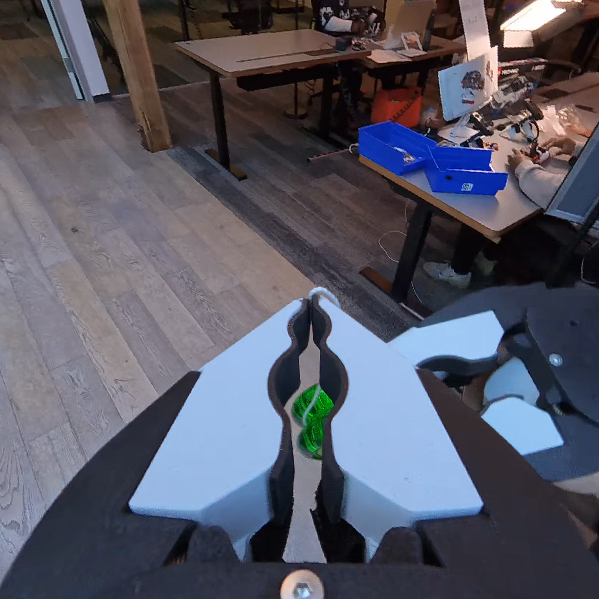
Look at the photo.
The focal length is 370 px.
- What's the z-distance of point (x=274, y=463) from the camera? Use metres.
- The camera is 0.070 metres from point (x=274, y=463).
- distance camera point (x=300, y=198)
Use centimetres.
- About 283.4 centimetres.
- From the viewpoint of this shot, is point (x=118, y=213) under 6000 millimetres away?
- Yes
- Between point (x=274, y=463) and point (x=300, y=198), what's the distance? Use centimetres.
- I get 286.6 centimetres.
